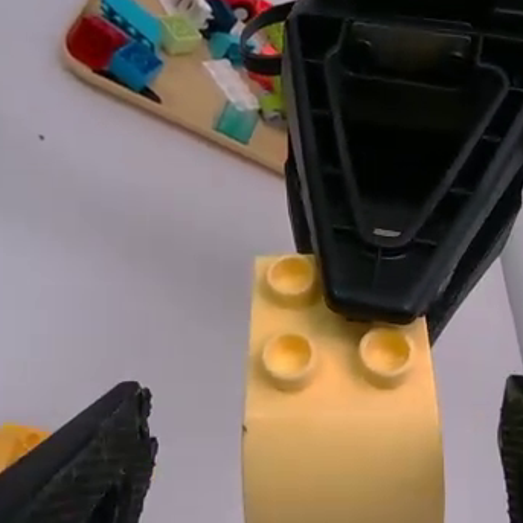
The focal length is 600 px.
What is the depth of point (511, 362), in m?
0.585
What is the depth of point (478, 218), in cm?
11.4
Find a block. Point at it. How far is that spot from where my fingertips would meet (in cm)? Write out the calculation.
Where the fingertips would meet: at (326, 413), depth ≈ 9.5 cm
Block: at (342, 435), depth ≈ 9.2 cm
Forward = object depth − fingertip depth = 9.2 − 9.5 = -0.3 cm
Right of the fingertips ≈ 0.2 cm
Down from the fingertips ≈ 0.2 cm
Straight-line distance = √(forward² + right² + down²) = √((-0.3)² + 0.2² + 0.2²) = 0.4 cm
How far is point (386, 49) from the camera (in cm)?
14.1
